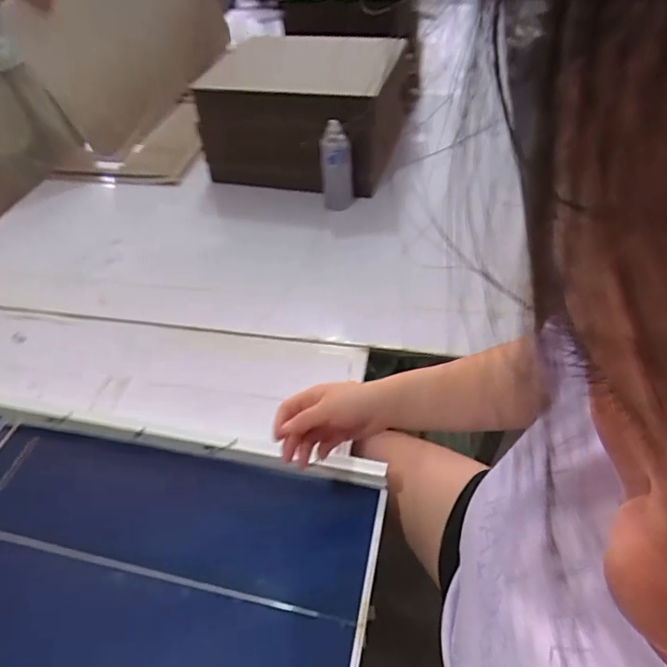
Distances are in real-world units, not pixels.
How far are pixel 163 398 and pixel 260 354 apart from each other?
0.169 m

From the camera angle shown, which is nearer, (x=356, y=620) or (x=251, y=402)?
(x=356, y=620)

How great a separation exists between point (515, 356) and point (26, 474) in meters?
0.708

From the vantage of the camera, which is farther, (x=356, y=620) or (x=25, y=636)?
(x=25, y=636)

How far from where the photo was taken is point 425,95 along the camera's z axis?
1.366 metres

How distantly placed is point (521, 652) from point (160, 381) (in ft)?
2.191

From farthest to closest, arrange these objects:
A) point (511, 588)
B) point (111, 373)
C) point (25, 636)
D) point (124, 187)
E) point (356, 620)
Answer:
point (124, 187) > point (111, 373) > point (25, 636) > point (356, 620) > point (511, 588)

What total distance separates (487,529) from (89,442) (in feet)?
2.129

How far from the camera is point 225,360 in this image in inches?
31.94

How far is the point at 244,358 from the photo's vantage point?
81.4 cm

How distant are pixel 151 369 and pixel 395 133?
32.07 inches

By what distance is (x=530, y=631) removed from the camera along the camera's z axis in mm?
275

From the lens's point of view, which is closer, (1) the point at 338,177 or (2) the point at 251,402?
(2) the point at 251,402

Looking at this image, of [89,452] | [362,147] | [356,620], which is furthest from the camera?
[362,147]

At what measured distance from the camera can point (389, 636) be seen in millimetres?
1136

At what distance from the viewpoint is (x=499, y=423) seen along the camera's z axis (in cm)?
52.5

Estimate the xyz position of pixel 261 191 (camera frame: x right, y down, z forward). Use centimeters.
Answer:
(-17.1, -33.9, 116.4)

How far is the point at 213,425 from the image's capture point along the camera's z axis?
753mm

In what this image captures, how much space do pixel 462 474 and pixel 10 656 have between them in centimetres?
63.6

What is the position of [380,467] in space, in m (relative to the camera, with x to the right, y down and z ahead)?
(0.061, 0.174, 0.631)

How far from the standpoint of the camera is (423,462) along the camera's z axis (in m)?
0.711

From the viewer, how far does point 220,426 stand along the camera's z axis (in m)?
0.752

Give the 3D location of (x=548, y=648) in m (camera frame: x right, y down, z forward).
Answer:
(0.116, 0.169, 0.262)
